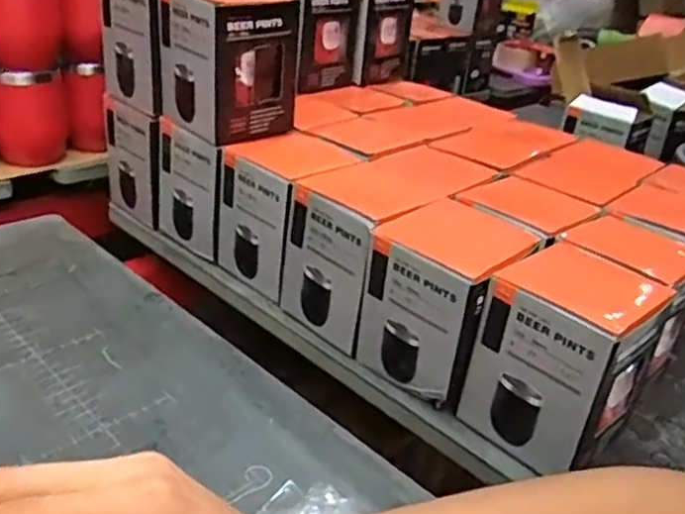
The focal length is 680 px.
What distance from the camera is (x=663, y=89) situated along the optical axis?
3.202ft

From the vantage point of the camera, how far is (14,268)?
60.9 cm

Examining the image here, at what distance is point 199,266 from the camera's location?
66.1 centimetres

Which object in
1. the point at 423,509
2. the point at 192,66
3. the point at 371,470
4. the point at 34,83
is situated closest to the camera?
the point at 423,509

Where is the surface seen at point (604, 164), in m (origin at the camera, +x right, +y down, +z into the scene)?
(0.257, -0.090, 0.664)

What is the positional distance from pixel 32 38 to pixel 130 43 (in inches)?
7.30

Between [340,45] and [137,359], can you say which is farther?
[340,45]

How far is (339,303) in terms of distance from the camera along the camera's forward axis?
0.542 meters

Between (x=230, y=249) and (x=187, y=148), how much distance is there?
10.0cm

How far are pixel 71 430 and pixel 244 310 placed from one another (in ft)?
0.657

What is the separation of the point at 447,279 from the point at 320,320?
0.147m

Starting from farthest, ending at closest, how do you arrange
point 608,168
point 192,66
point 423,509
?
1. point 608,168
2. point 192,66
3. point 423,509

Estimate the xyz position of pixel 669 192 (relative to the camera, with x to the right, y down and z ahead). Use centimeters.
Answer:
(30.2, -6.0, 62.6)

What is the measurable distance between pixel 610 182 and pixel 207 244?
15.49 inches

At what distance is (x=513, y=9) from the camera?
82.67 inches

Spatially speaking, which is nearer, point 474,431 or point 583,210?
point 474,431

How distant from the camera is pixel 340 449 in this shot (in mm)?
458

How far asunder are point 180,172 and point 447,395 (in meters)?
0.329

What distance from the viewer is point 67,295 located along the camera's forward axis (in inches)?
22.93

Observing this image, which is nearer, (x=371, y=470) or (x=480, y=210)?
(x=371, y=470)

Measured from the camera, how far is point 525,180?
1.969ft

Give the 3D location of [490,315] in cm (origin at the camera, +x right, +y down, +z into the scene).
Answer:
(9.8, 3.9, 45.2)

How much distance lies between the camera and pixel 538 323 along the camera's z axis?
42.6 cm
